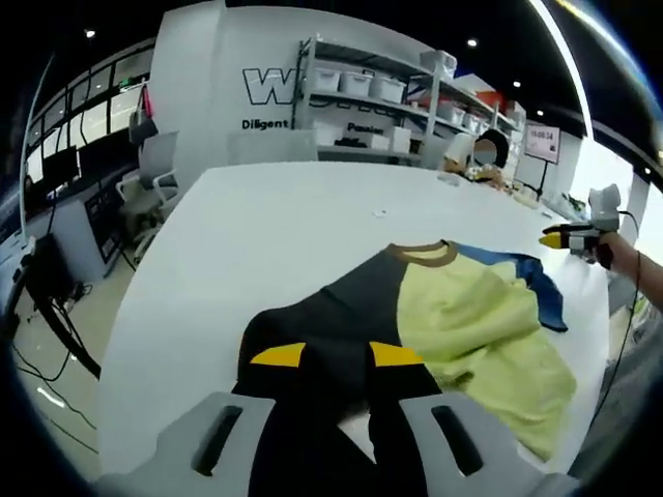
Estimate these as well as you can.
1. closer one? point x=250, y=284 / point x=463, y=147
point x=250, y=284
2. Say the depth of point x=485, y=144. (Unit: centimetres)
118.8
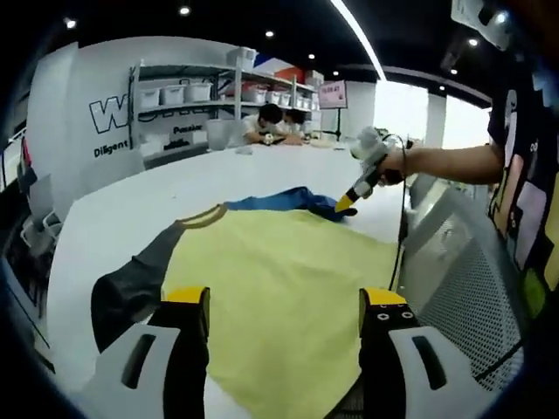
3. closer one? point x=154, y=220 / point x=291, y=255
point x=291, y=255
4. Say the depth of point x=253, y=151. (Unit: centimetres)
118.9
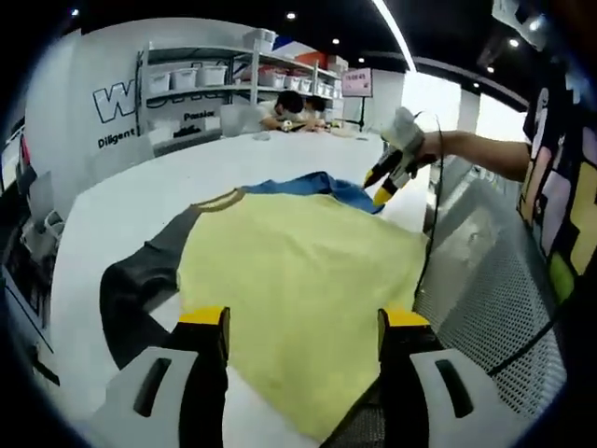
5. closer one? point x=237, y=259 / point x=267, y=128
point x=237, y=259
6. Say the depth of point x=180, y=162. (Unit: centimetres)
69.2
